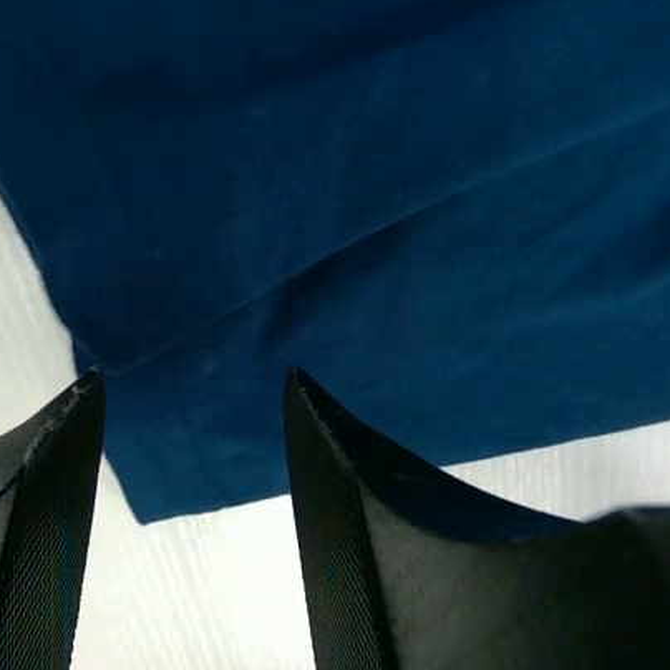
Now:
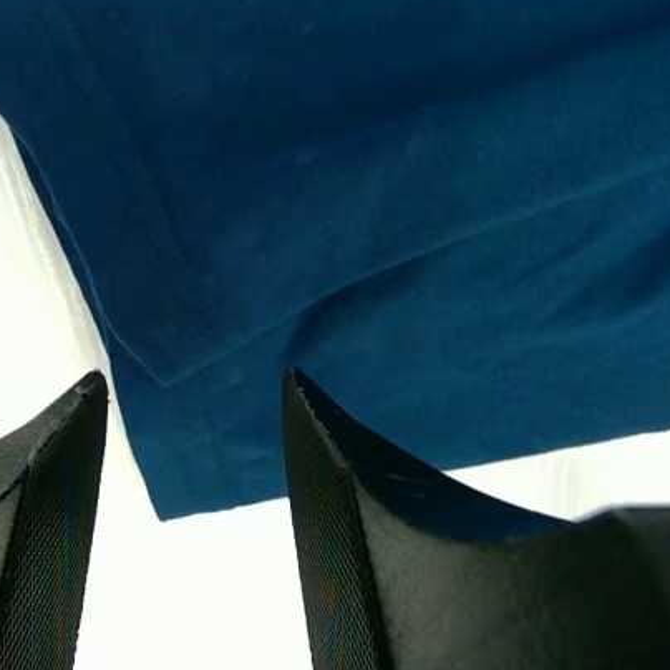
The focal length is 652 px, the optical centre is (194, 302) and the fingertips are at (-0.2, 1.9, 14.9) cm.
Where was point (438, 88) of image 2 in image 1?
[410, 24]
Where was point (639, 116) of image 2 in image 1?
[647, 41]
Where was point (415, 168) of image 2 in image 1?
[386, 115]
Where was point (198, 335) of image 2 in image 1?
[152, 318]
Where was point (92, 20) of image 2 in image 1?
out of view
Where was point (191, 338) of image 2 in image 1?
[144, 321]
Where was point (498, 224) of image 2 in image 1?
[488, 178]
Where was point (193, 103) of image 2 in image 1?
[135, 56]
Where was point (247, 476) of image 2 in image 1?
[230, 474]
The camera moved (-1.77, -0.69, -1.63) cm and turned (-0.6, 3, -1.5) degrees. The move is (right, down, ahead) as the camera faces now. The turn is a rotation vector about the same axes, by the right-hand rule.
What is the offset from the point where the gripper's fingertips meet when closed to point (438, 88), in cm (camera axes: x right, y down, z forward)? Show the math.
Same point in image 1: (410, 24)
Lens distortion: small
With the camera's turn undone = (410, 24) rotated by (0.6, -3, 1.5) degrees = (381, 26)
Parallax in y = 26 − 88 = -62 px
Pixels from centre = 26 − 302 = -276 px
Depth = (focal length × move down − pixels from centre × move ahead) ÷ parallax = (652 × (-0.69) − (-276) × (-1.63)) ÷ (-62) = (-449.88 − 449.88) ÷ (-62) = -899.76 ÷ (-62) = 14.5 cm
Right of the camera = (x − centre x) × depth ÷ focal length = (438 − 194) × 14.5 ÷ 652 = 5.4 cm
Down from the camera = (y − centre y) × depth ÷ focal length = (88 − 302) × 14.5 ÷ 652 = -4.8 cm
From the fingertips = (right, down, depth) − fingertips = (5.4, -4.8, 14.5) − (-0.2, 1.9, 14.9) = (5.6, -6.7, -0.4) cm
Would the fingertips close on that exact spot? no
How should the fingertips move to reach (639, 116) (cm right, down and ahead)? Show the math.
Same point in image 1: (647, 41)
Lens distortion: small
With the camera's turn undone = (647, 41) rotated by (0.6, -3, 1.5) degrees = (606, 53)
Parallax in y = 53 − 116 = -63 px
Pixels from centre = 53 − 302 = -249 px
Depth = (focal length × move down − pixels from centre × move ahead) ÷ parallax = (652 × (-0.69) − (-249) × (-1.63)) ÷ (-63) = (-449.88 − 405.87) ÷ (-63) = -855.75 ÷ (-63) = 13.6 cm
Right of the camera = (x − centre x) × depth ÷ focal length = (639 − 194) × 13.6 ÷ 652 = 9.3 cm
Down from the camera = (y − centre y) × depth ÷ focal length = (116 − 302) × 13.6 ÷ 652 = -3.9 cm
From the fingertips = (right, down, depth) − fingertips = (9.3, -3.9, 13.6) − (-0.2, 1.9, 14.9) = (9.5, -5.8, -1.3) cm
Would the fingertips close on that exact spot? no
